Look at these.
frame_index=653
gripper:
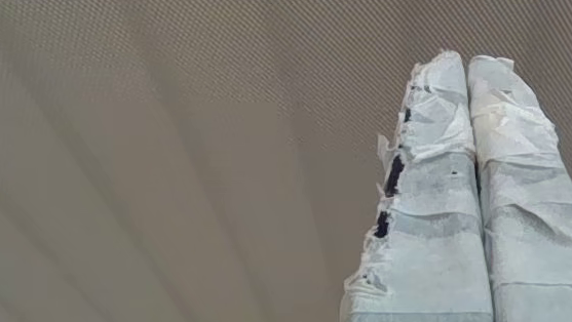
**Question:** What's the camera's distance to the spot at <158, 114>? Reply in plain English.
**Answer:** The photo places the spot at <158, 114> at a depth of 0.270 m.

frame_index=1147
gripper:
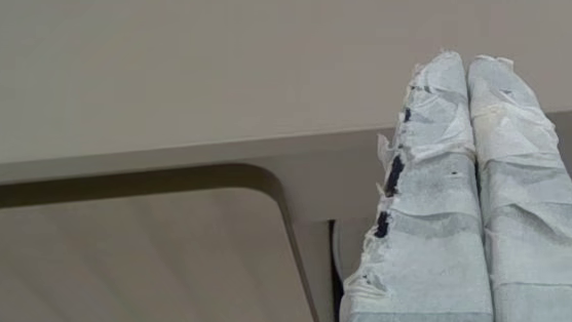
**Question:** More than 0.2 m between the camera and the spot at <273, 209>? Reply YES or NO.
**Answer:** YES

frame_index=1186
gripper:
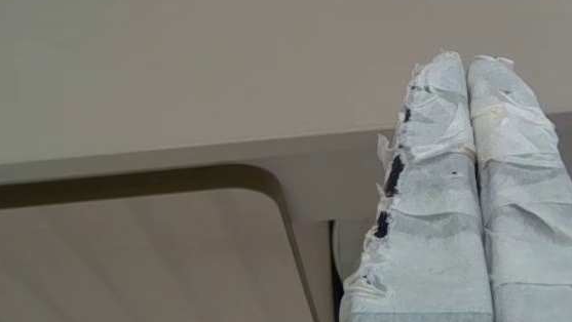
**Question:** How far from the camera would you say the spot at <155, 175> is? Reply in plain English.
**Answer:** Looking through the camera, the spot at <155, 175> is about 0.381 m away.

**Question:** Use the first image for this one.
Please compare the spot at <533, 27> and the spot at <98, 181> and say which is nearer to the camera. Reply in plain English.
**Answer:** Between the spot at <98, 181> and the spot at <533, 27>, the nearer to the camera turns out to be the spot at <533, 27>.

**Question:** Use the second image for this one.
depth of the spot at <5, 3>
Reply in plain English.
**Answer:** The distance from the camera to the spot at <5, 3> comes out to 0.443 m.

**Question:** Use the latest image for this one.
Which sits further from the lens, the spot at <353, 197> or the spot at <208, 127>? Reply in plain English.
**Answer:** Of the spot at <208, 127> and the spot at <353, 197>, the more distant from the viewpoint is the spot at <353, 197>.

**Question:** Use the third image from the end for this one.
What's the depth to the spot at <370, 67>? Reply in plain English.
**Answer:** From where the picture was taken, the spot at <370, 67> is about 0.244 m away.

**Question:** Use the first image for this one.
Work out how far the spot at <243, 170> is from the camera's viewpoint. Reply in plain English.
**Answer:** Along the camera's viewing axis, the spot at <243, 170> is 0.299 m out.

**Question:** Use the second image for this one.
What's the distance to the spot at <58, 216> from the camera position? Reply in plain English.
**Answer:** The range from the camera to the spot at <58, 216> is 0.401 m.

